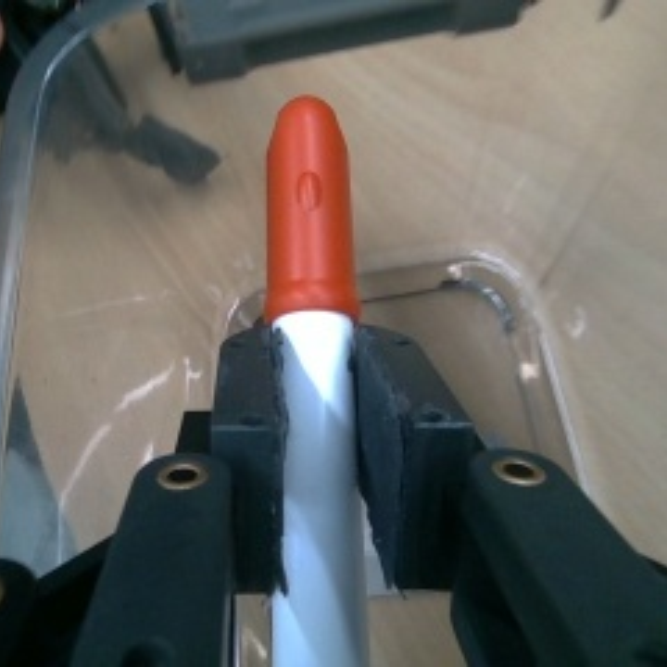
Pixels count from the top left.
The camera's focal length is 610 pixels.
Q1. What's the range from the camera to the orange-capped marker near <309, 215> in metres? Tell me briefly.
A1. Depth: 0.114m.

Q2. The orange-capped marker near <309, 215>: how wide in metres? Tell me briefly.
A2. 0.016m

